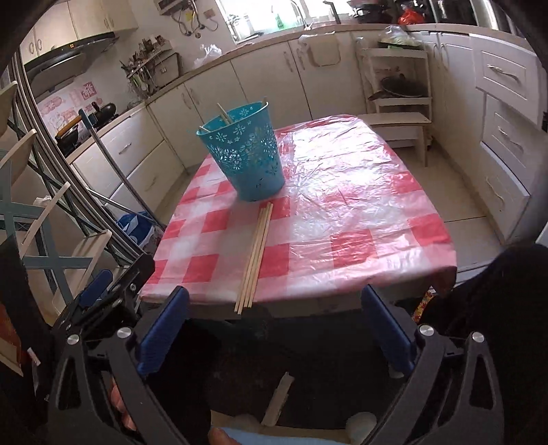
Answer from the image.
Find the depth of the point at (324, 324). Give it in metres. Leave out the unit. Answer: 0.590
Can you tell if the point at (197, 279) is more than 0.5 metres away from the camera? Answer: No.
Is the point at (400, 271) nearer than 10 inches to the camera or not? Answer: Yes.
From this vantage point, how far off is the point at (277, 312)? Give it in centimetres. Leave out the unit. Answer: 25.7
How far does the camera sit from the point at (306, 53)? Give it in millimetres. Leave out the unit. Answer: 898
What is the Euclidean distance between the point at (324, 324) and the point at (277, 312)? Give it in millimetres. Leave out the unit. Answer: 409
